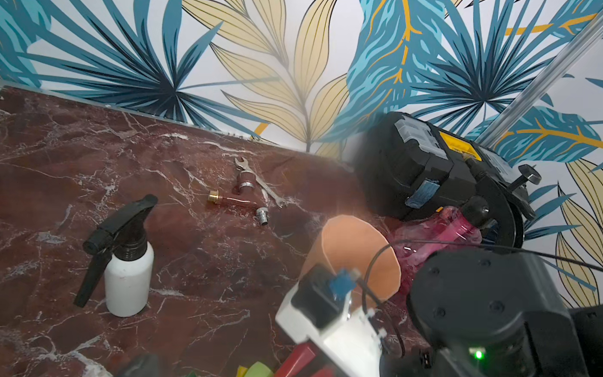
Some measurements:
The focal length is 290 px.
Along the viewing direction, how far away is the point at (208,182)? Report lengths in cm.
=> Maybe 55.7 centimeters.
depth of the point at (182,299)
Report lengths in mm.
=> Approximately 396 millimeters.
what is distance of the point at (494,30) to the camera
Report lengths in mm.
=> 697 millimeters.
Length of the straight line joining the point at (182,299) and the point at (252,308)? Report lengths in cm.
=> I get 10.2 centimeters.
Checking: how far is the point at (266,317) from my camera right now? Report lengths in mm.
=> The camera is 433 millimeters from the point at (266,317).
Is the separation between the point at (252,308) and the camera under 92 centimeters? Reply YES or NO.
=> YES.
